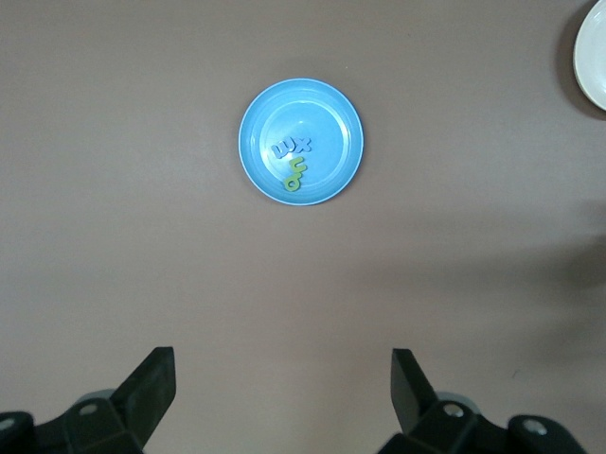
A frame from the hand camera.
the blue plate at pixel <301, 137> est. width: 19.7 cm
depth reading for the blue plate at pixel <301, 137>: 59.9 cm
